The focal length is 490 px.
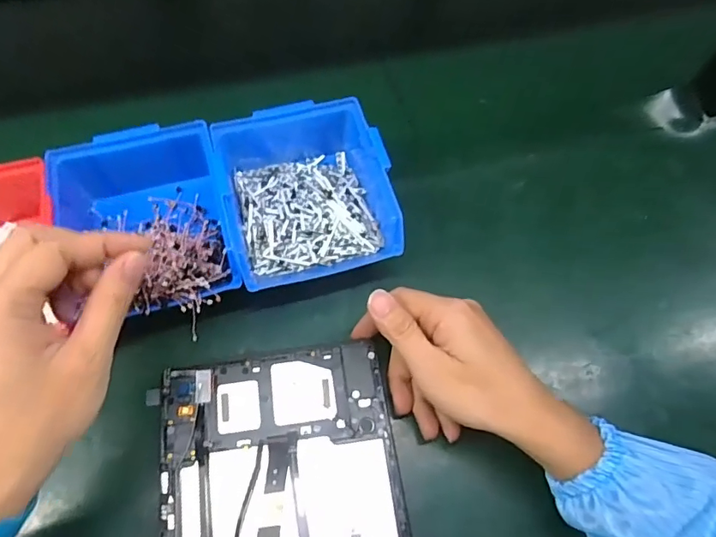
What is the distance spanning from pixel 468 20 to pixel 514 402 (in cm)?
58.8

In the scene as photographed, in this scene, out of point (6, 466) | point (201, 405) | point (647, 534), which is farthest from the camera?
point (201, 405)

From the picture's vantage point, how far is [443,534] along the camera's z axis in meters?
0.329

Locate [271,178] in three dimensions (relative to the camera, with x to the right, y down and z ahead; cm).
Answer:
(-7.5, -7.8, 42.5)

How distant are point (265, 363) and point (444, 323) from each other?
0.128m

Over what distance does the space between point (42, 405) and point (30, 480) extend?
39mm

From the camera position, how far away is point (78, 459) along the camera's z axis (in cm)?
33.7

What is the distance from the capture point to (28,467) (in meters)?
0.230

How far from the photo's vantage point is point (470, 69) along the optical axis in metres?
0.547

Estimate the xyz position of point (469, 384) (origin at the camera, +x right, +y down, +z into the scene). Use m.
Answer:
(0.069, 0.072, 0.304)

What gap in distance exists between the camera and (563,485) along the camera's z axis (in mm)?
304

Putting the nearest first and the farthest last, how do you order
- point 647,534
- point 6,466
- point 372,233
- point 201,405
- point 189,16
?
point 6,466 → point 647,534 → point 201,405 → point 372,233 → point 189,16

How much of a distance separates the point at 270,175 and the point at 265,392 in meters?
0.191

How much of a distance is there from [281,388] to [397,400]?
83 mm

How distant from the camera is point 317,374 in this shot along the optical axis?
344 mm

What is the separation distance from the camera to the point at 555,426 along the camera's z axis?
29.4 centimetres

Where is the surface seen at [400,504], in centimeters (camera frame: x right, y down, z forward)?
(2.7, 15.3, 31.6)

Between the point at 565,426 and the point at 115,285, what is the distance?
269 millimetres

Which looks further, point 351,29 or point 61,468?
point 351,29

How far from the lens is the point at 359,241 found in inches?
15.47

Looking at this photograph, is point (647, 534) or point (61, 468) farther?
point (61, 468)

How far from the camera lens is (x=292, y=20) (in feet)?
2.375

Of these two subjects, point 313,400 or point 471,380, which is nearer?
point 471,380
